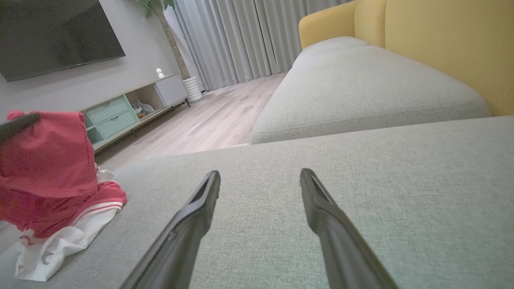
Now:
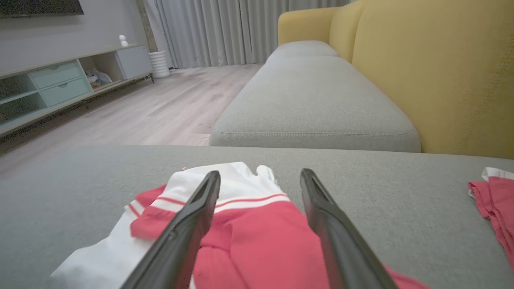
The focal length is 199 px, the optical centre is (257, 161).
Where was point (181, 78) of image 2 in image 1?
[213, 98]
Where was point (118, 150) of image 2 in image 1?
[169, 158]
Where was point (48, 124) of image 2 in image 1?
[105, 154]
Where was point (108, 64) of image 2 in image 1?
[149, 95]
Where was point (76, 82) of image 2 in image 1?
[125, 114]
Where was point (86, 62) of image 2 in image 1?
[131, 96]
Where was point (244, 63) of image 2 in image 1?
[269, 74]
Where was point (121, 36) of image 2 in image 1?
[158, 69]
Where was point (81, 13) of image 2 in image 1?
[123, 55]
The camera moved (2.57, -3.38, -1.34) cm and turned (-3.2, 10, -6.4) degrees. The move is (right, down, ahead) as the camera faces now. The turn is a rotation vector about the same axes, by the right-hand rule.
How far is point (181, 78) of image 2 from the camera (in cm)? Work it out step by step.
In image 1: (213, 98)
Lens distortion: small
Corrected for the turn = (213, 98) rotated by (3.2, -10, 6.4) degrees = (182, 75)
Shift in y = 75 - 78 = -3 px, too small to triangulate
Estimated depth ≈ 294.2 cm
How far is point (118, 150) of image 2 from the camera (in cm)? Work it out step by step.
In image 1: (169, 158)
Lens distortion: small
Corrected for the turn = (169, 158) rotated by (3.2, -10, 6.4) degrees = (125, 133)
Shift in y = 133 - 150 = -17 px
Pixels from centre = 133 - 161 = -28 px
Depth = (focal length * move down - pixels from centre * move ahead) / shift = (199 * (-3.38) - (-28) * (-1.34)) / (-17) = (-672.62 - 37.52) / (-17) = -710.14 / (-17) = 41.8 cm
